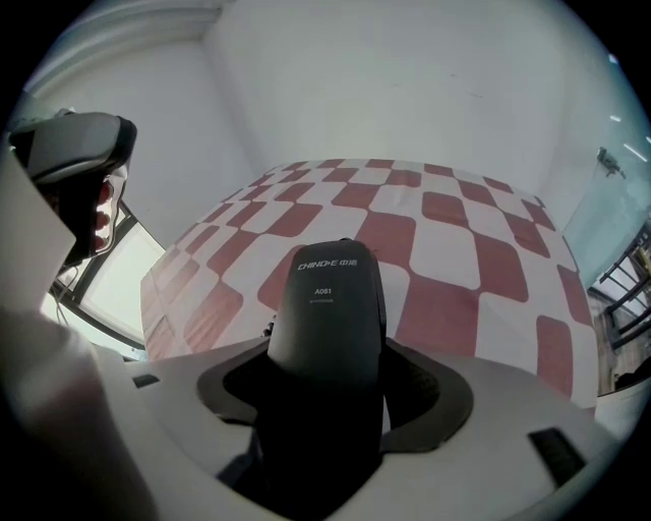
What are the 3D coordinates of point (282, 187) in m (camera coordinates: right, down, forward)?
(-0.106, -0.174, 0.340)

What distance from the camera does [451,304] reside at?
10.5 centimetres

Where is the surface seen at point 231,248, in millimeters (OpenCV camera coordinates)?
(-150, -19, 220)

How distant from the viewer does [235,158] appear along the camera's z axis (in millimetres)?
1082

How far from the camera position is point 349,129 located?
2.379 ft

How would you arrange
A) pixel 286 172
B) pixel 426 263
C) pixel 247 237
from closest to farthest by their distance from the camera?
pixel 426 263, pixel 247 237, pixel 286 172

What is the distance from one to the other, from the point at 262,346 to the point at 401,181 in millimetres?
315

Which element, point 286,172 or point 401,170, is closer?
point 401,170

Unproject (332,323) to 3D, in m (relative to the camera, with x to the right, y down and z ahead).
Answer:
(0.003, 0.032, 0.076)

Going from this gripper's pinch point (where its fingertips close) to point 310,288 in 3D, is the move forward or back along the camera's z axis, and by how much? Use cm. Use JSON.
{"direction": "back", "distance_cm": 1.8}

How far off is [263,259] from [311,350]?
141 mm

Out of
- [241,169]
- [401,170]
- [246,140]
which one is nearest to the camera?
[401,170]

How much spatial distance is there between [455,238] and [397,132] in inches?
33.11

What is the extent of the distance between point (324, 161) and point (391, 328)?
18.58 inches

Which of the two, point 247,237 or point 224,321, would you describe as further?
point 247,237

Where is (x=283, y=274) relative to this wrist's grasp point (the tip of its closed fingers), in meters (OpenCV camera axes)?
(-0.040, -0.038, 0.057)

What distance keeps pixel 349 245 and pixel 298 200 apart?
0.685 feet

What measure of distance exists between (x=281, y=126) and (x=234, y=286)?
120.3 centimetres

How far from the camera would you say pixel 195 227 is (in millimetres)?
332

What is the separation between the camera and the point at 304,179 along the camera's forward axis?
1.126ft

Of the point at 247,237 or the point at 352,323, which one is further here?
the point at 247,237

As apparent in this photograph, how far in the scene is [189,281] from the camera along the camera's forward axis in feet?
0.636

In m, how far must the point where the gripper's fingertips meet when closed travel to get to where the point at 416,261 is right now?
0.114

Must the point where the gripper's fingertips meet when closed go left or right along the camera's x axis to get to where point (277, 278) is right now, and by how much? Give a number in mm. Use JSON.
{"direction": "left", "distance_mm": 47}

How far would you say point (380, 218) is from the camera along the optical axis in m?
0.192

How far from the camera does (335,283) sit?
8.5 cm

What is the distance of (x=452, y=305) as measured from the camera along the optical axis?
10.5 centimetres
